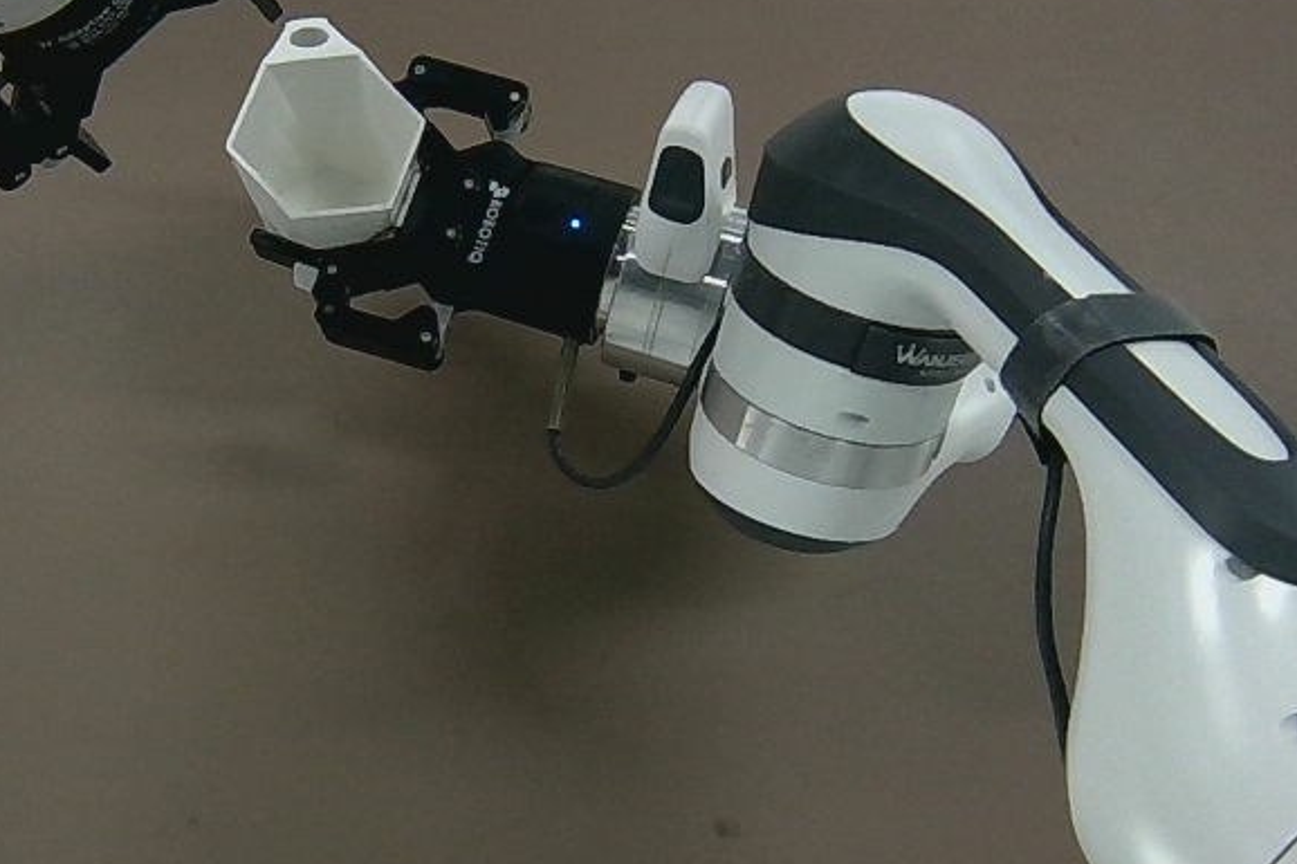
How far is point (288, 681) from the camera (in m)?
0.843
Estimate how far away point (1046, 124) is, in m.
0.875
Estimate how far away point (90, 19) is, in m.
0.480
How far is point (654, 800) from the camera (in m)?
0.840
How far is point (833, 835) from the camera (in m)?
0.841
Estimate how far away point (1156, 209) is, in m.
0.872
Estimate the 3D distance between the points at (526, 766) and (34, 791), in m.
0.271
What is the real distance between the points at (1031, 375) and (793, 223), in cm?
10.9
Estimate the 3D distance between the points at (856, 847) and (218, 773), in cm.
35.3
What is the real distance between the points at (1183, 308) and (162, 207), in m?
0.579
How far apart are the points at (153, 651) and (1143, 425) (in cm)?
55.1
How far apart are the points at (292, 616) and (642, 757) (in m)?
0.208
